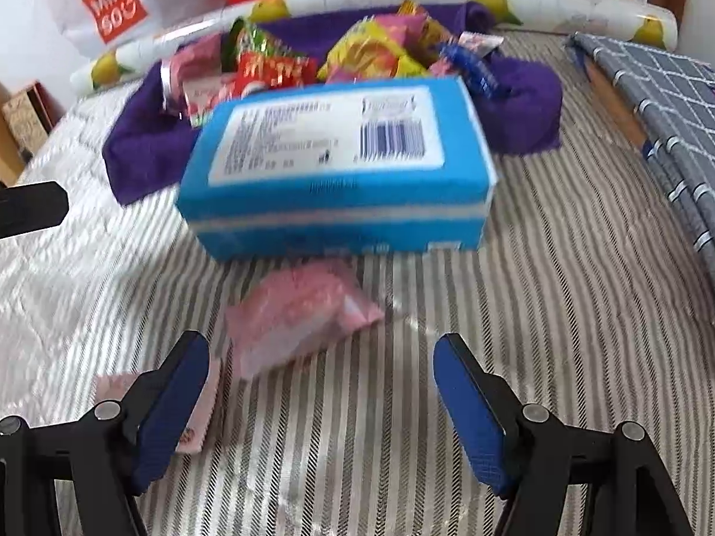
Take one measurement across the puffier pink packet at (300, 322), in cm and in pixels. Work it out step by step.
True size ≈ 4.4 cm
Opposite edges: (277, 270), (313, 352)
Apparent size = √((313 − 277)² + (352 − 270)²) = 90 px
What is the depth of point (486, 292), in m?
0.175
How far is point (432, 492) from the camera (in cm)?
12.6
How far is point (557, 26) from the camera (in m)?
0.317
